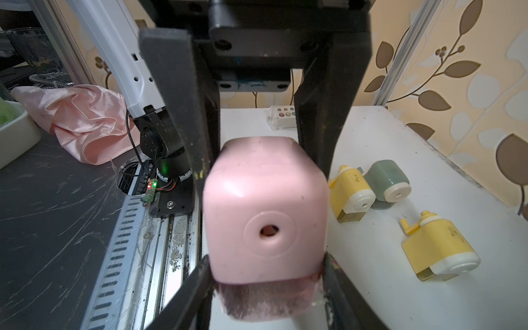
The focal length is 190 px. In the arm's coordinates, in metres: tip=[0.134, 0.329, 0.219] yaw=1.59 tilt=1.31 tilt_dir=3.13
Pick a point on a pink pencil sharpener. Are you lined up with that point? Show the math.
Pink pencil sharpener: at (265, 205)
Going straight down, the gripper lands at: (269, 267)
Gap right in the picture ≈ -0.006 m
Gap up in the picture ≈ 0.005 m
Picture right, in the arm's axes = (cos(yaw), sin(yaw)) = (cos(1.59), sin(1.59)) = (-0.019, 1.000)
Picture up, in the arm's axes = (-sin(yaw), cos(yaw)) = (-1.000, -0.019)
Move = gap right × picture right + gap up × picture up = -0.006 × (-0.019, 1.000) + 0.005 × (-1.000, -0.019) = (-0.005, -0.006) m
New position = tip + move = (0.134, 0.329) + (-0.005, -0.006) = (0.129, 0.323) m
Distance to move = √((-0.005)² + (-0.006)²) = 0.008 m
Lined up (within 0.02 m)? 0.008 < 0.02, so yes
